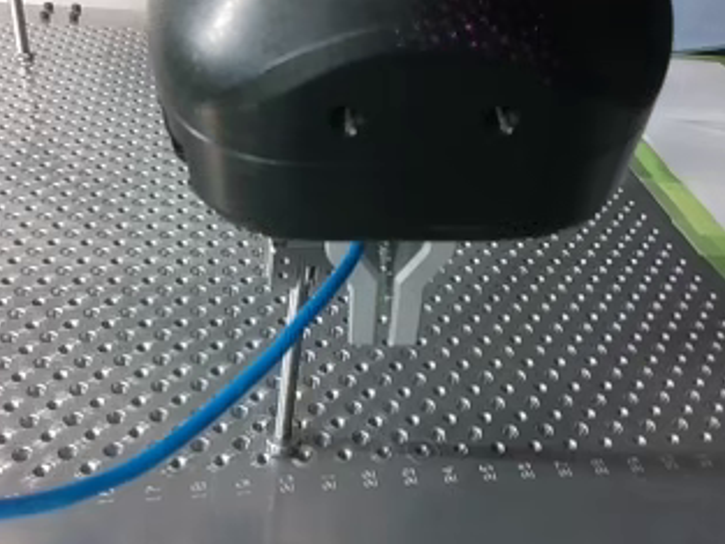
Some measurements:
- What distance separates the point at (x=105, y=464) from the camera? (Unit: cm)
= 31.7
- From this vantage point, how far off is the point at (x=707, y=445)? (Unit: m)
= 0.383
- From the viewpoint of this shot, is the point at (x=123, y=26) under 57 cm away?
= no
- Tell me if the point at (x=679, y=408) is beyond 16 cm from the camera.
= yes
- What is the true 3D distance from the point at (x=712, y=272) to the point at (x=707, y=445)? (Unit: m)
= 0.185
